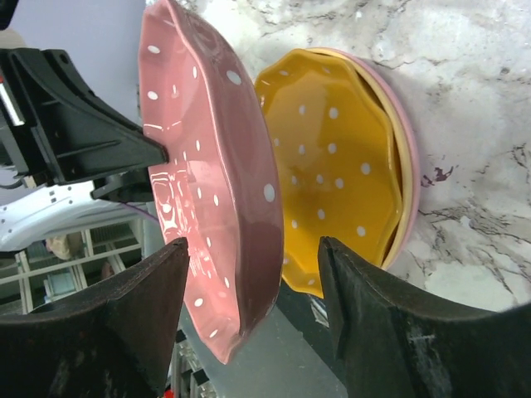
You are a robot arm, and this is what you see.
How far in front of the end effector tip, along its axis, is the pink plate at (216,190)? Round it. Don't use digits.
three centimetres
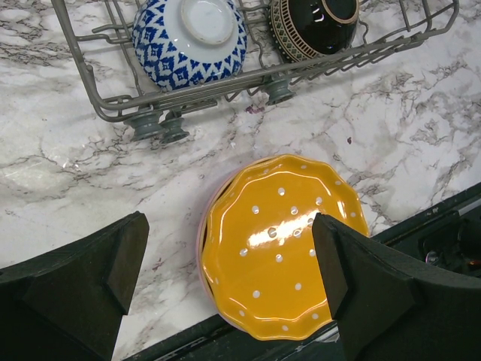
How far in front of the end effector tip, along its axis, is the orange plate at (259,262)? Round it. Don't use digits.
six centimetres
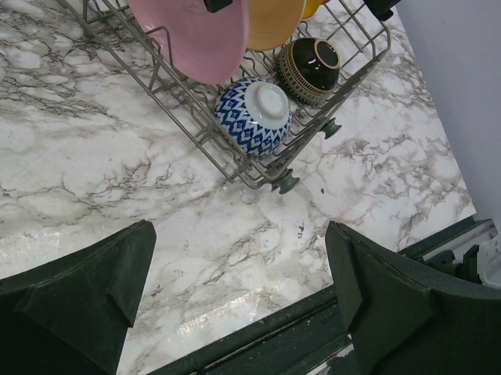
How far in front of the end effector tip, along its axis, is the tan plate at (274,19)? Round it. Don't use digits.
thirty-five centimetres
